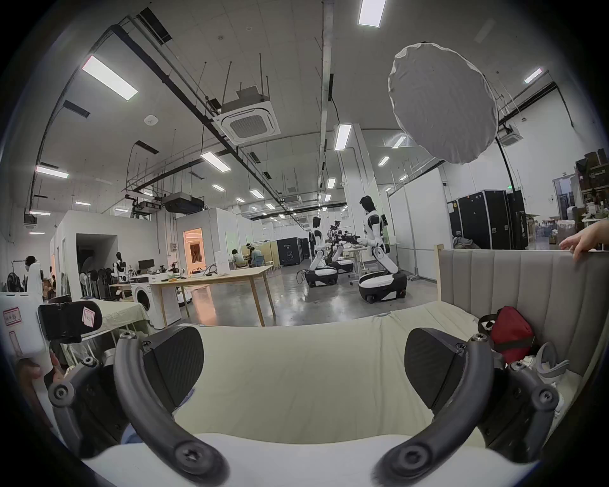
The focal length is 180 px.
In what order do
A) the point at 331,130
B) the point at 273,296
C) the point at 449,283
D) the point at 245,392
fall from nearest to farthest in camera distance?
the point at 245,392, the point at 449,283, the point at 273,296, the point at 331,130

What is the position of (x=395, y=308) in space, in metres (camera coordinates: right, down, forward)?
(1.167, 0.833, 2.040)

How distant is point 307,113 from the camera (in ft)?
15.77

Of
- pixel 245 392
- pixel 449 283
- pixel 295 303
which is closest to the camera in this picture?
pixel 245 392

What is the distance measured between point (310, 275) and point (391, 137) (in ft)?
22.31

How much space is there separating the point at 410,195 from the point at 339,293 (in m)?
2.25

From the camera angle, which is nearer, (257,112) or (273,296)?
(257,112)

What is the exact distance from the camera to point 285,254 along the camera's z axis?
8.47 metres

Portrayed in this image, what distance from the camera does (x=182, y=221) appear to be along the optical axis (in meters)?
6.93

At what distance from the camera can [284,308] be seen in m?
2.88

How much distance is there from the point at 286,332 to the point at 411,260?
308.5 centimetres

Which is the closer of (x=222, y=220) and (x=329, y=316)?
(x=329, y=316)

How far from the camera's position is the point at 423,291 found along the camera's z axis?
89.74 inches

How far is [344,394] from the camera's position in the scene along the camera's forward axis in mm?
440

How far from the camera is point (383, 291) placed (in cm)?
225.7

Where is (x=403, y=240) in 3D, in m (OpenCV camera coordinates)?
(2.067, -0.064, 3.409)

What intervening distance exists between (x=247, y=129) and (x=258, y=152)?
4.36 m

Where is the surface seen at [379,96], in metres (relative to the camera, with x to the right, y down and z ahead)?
(2.288, -4.488, 3.943)

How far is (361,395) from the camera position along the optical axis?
41.5 cm

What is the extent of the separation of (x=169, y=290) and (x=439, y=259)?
3.38 meters

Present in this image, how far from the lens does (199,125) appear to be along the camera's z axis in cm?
414.1

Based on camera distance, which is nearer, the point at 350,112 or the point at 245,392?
the point at 245,392

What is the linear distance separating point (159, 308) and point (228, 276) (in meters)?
1.40
